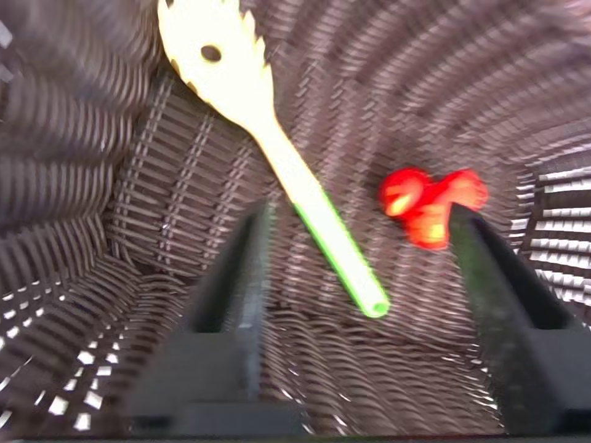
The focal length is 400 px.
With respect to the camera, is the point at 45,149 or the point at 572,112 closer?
the point at 45,149

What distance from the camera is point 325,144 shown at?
8.45 inches

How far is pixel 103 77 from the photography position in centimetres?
15.2

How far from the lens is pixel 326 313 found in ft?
0.715

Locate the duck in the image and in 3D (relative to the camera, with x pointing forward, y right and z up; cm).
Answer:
[429, 206], at (19.0, 6.6, 0.7)

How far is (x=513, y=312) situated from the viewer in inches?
3.44

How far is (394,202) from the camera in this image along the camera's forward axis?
19.7cm

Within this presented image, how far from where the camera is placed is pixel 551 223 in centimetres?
23.7

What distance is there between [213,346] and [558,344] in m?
0.071

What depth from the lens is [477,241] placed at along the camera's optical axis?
0.355 feet

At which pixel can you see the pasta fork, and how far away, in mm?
[278, 160], 198 mm

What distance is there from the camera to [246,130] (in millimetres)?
200

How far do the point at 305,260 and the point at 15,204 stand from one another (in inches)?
5.08

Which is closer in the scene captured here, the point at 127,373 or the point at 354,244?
the point at 127,373

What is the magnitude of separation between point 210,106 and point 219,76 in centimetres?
1.5

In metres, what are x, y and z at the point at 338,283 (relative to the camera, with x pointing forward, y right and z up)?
(0.219, 0.024, -0.034)

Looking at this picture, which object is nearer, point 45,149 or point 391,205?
point 45,149

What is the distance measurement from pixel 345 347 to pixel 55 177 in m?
0.144

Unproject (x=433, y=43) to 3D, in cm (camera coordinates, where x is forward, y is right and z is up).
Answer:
(17.9, 6.4, 8.2)
